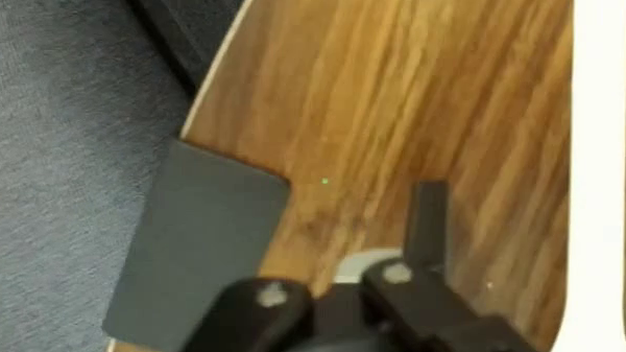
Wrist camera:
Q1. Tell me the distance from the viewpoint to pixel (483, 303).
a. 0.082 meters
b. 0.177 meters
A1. b

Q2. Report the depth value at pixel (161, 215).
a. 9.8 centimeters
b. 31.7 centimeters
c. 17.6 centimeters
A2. c

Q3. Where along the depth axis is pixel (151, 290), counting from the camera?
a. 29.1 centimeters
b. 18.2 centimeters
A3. b

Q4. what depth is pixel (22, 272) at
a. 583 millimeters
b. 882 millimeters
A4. b

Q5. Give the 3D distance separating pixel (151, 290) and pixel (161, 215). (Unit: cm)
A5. 1.8 centimeters.

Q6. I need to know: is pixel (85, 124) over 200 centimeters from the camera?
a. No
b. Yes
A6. a

